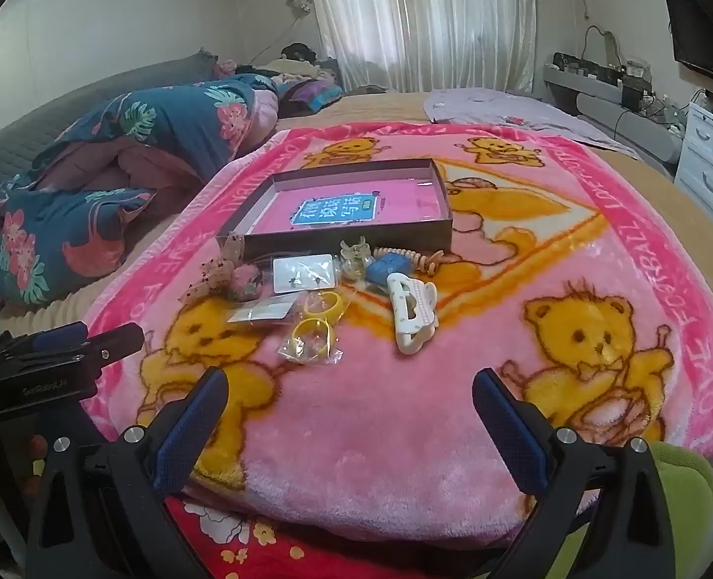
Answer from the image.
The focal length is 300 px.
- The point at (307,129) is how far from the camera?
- 0.803 metres
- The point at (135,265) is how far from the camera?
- 0.429 metres
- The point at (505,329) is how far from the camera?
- 0.241 metres
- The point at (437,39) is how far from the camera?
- 1.890 metres
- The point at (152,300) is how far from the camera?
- 0.346 metres
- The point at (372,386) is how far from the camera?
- 0.221 metres
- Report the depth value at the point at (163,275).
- 0.389 metres
